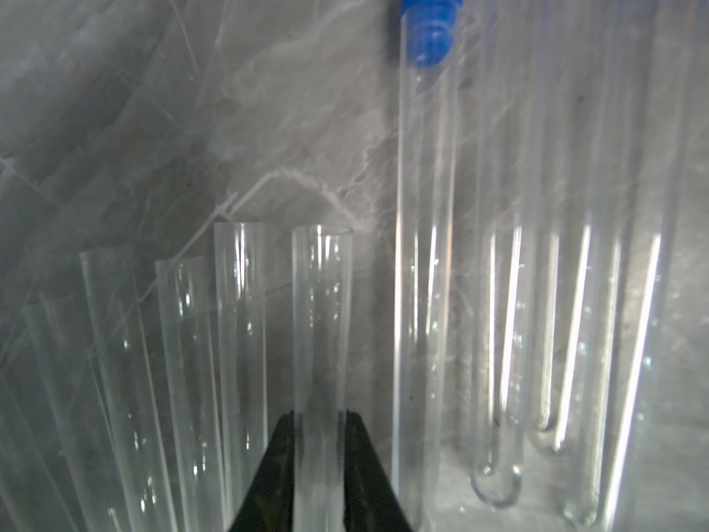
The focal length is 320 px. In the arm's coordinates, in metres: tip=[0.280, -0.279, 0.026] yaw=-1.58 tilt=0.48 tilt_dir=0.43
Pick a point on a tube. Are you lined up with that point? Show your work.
Tube: at (322, 246)
Going straight down, the gripper lands at: (338, 406)
Offset right in the image: about -0.003 m
Offset up in the image: about 0.050 m
Image right, in the arm's axes = (cos(yaw), sin(yaw)) = (cos(-1.58), sin(-1.58)) = (-0.009, -1.000)
Image up, in the arm's axes = (-sin(yaw), cos(yaw)) = (1.000, -0.009)
Move = offset right * image right + offset up * image up = -0.003 * (-0.009, -1.000) + 0.050 * (1.000, -0.009) = (0.050, 0.003) m
Target = tip + move = (0.280, -0.279) + (0.050, 0.003) = (0.330, -0.276) m
Length of the move = sqrt(0.050^2 + 0.003^2) = 0.050 m
Lined up (within 0.02 m)? 0.050 >= 0.02, so no
